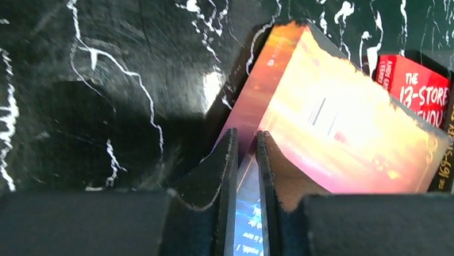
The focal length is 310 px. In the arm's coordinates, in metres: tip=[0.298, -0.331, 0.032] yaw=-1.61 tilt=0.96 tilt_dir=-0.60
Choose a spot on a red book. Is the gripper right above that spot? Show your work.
Red book: pixel (421, 88)
Spot straight below the gripper: (249, 139)
Error right in the picture ≈ 0.189 m
Error up in the picture ≈ 0.018 m
Picture right, in the arm's axes = (cos(yaw), sin(yaw)) = (cos(-1.61), sin(-1.61)) = (-0.039, -0.999)
Picture up, in the arm's axes = (-sin(yaw), cos(yaw)) = (0.999, -0.039)
Move = error right × picture right + error up × picture up = 0.189 × (-0.039, -0.999) + 0.018 × (0.999, -0.039) = (0.011, -0.190) m
Target = tip + move = (0.298, -0.331) + (0.011, -0.190) = (0.309, -0.521) m
Distance to move = √(0.011² + (-0.190)²) = 0.190 m
Lined up (within 0.02 m)? 0.190 ≥ 0.02, so no
